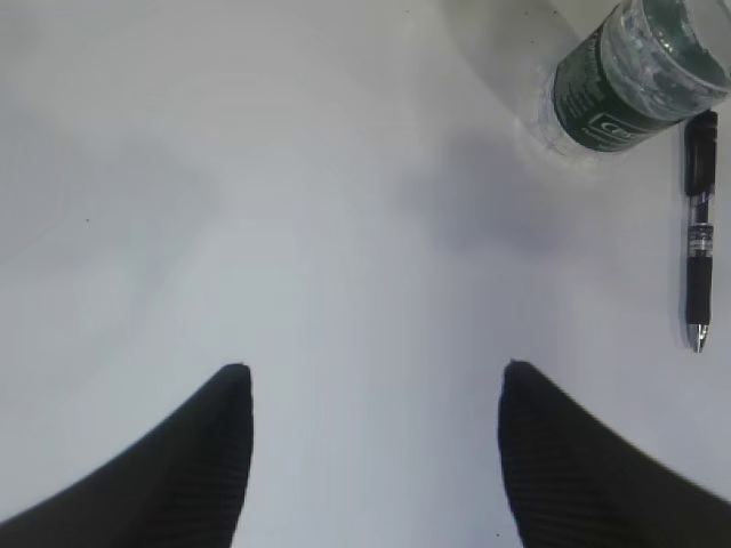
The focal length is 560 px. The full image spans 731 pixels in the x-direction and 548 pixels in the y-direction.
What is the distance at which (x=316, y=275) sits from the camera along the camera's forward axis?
1.029 feet

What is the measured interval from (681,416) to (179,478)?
32.3cm

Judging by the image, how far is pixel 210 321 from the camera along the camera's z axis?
1.010ft

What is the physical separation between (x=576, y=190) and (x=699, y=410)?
0.471 feet

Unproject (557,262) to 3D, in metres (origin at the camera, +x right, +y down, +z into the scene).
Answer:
(0.110, 0.003, 0.324)

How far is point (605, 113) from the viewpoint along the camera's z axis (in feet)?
0.870

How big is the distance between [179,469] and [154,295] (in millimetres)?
244

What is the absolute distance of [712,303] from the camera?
0.328 metres

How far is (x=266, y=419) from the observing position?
306 mm

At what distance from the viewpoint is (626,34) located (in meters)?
0.232

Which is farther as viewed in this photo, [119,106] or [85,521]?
[119,106]

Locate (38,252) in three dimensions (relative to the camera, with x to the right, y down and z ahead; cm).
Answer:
(-17.6, -0.2, 30.5)

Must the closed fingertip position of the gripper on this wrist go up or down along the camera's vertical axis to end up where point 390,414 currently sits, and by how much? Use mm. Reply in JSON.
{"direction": "down", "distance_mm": 56}

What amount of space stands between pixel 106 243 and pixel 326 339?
0.427 feet

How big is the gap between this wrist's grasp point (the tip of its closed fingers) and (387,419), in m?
0.198

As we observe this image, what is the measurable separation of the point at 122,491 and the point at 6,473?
28.3cm

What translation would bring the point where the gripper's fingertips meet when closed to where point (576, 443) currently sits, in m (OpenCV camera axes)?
(0.029, -0.004, -0.035)

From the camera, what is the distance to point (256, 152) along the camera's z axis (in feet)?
1.039

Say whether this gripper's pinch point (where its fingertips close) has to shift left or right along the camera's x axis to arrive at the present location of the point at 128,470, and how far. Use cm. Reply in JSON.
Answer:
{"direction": "left", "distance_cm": 3.5}

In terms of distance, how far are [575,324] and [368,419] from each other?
12.9 centimetres

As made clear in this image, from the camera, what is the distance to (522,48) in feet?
1.090

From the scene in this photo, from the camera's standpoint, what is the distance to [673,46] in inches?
8.45

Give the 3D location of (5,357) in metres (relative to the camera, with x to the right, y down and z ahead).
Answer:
(-0.190, 0.054, 0.299)

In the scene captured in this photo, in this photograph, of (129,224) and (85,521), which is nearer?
(85,521)
